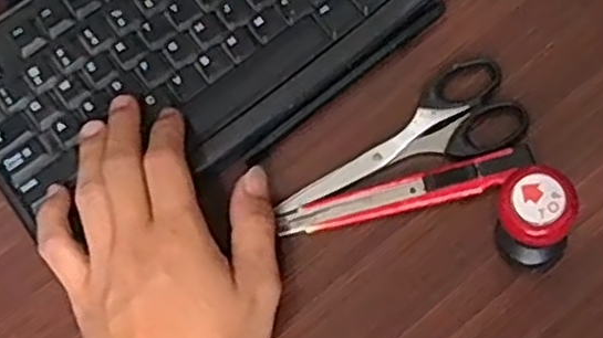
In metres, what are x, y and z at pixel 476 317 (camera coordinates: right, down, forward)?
(0.091, 0.077, 0.382)

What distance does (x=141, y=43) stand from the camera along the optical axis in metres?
0.45

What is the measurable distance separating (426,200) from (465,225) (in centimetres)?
2.5

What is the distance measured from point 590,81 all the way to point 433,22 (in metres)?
0.10

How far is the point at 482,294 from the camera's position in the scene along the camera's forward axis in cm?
38.4

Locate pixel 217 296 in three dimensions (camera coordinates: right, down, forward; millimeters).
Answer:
(-39, 62, 375)

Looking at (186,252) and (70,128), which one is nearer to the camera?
(186,252)

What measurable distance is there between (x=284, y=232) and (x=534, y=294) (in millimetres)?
139

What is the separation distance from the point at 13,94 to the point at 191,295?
17.3 cm

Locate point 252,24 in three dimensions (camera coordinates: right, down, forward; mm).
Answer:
(-27, -84, 443)

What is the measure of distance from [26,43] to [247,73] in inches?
5.18

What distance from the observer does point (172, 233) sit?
38.0cm

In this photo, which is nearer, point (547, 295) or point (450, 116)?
point (547, 295)

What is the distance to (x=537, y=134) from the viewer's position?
40.8 centimetres

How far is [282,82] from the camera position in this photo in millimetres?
436

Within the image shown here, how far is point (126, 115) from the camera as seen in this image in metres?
0.42

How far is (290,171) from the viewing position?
1.400ft

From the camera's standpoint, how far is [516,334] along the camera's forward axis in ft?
1.23

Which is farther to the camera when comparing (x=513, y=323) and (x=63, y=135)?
(x=63, y=135)

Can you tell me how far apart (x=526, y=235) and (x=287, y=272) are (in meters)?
0.14

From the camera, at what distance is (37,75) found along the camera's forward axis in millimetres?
456
